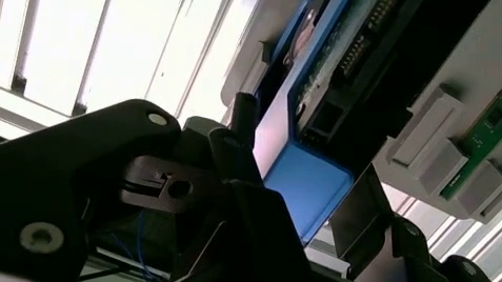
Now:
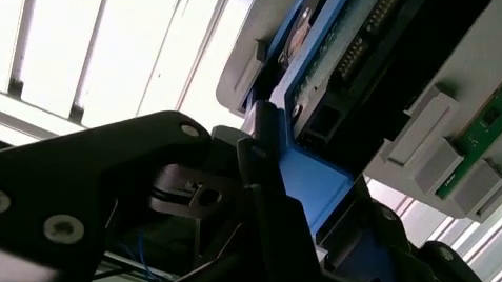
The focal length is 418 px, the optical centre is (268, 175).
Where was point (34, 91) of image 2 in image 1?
[37, 89]
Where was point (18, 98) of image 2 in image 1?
[21, 95]
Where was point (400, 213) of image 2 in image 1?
[403, 213]
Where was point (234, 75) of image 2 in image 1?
[239, 77]
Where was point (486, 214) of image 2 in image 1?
[491, 214]
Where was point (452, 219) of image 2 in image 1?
[454, 219]
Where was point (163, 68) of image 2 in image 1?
[167, 67]
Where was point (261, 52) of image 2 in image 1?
[266, 54]
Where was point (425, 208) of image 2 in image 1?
[427, 208]
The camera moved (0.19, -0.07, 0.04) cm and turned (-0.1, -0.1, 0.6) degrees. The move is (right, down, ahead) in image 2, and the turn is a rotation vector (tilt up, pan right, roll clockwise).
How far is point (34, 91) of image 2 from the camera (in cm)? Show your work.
In image 1: (37, 89)
Lens distortion: small
With the camera's turn undone = (37, 89) rotated by (0.1, 0.1, -0.6) degrees = (37, 91)
Parallax in x = 37 − 34 = 3 px, too small to triangulate
Depth by eye ≈ 26.8 cm
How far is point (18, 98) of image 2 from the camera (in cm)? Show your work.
In image 1: (21, 95)
Lens distortion: small
With the camera's turn undone = (21, 95) rotated by (0.1, 0.1, -0.6) degrees = (21, 97)
Parallax in x = 21 − 18 = 3 px, too small to triangulate
Depth by eye ≈ 27.1 cm
